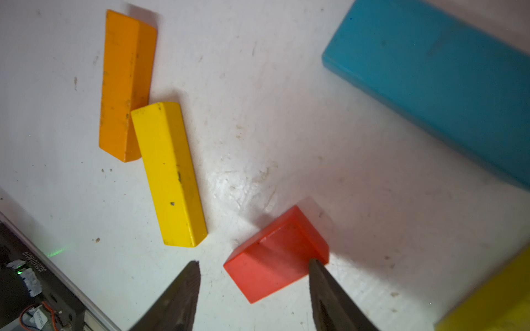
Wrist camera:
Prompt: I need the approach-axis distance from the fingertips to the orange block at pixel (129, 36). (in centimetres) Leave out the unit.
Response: 6.8

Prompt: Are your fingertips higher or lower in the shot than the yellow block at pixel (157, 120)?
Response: Lower

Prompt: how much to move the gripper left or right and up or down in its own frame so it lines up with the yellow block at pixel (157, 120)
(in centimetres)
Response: 6.3 left, 6.0 up

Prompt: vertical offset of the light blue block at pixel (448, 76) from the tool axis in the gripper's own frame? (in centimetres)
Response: 8.5 up

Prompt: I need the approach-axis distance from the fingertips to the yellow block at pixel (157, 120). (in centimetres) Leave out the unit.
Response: 5.0

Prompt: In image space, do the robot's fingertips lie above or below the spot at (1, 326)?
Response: Above

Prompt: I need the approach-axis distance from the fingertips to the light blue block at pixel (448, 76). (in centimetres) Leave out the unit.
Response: 1.1

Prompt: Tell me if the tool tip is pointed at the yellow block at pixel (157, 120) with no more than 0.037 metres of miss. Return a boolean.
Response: False

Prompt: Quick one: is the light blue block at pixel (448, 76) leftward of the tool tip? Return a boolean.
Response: False

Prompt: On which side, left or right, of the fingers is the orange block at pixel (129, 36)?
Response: left

